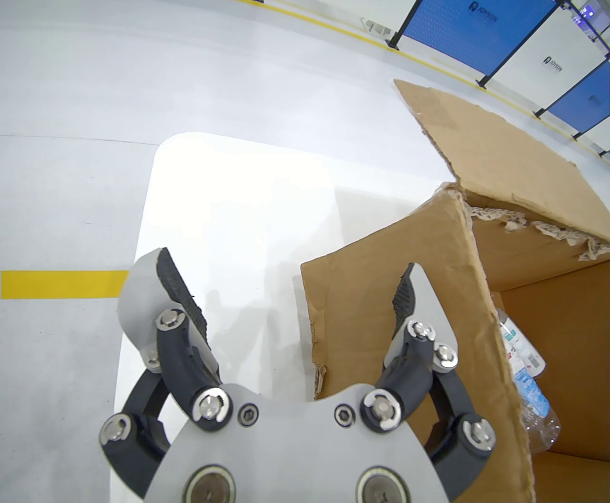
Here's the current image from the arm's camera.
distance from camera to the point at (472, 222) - 5.3 inches
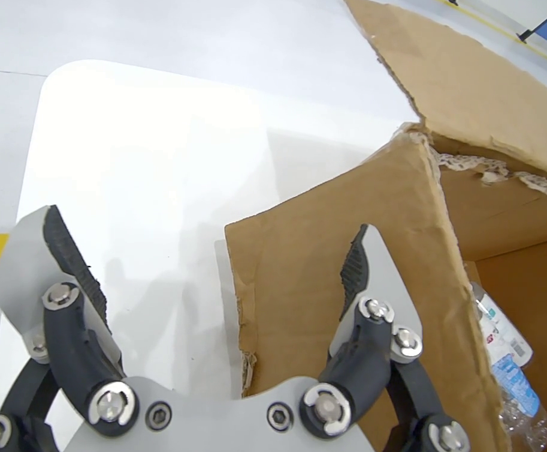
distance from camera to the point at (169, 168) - 9.5 inches
